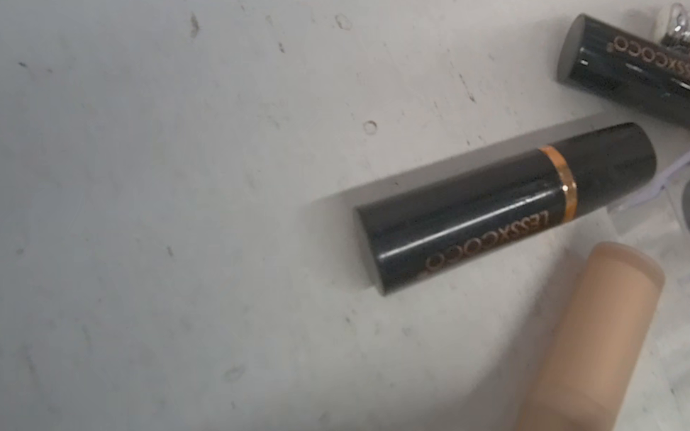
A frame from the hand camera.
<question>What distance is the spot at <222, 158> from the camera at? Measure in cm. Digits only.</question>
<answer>13.0</answer>
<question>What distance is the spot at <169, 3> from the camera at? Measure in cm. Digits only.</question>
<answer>14.1</answer>
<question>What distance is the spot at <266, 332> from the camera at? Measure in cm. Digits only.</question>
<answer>11.9</answer>
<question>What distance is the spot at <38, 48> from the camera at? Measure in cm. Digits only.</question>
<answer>13.7</answer>
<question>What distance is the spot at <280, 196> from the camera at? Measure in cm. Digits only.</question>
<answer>12.8</answer>
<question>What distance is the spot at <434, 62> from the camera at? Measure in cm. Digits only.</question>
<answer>13.8</answer>
